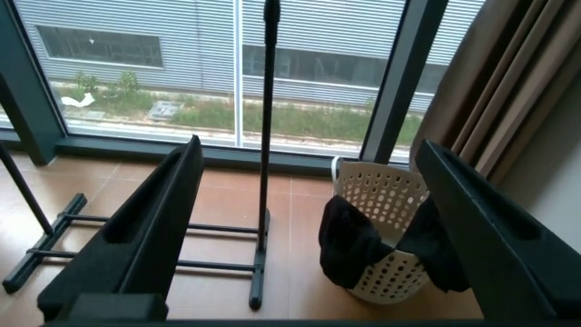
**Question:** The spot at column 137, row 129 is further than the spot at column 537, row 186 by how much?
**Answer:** about 46.7 centimeters

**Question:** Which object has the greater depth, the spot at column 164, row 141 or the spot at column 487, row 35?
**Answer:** the spot at column 164, row 141

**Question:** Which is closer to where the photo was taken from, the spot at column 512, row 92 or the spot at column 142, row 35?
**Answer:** the spot at column 512, row 92

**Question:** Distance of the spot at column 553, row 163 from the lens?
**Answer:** about 79.6 centimeters

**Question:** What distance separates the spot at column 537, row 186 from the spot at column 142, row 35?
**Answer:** about 137.4 centimeters

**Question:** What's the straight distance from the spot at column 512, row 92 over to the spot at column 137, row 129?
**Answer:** about 138.6 centimeters

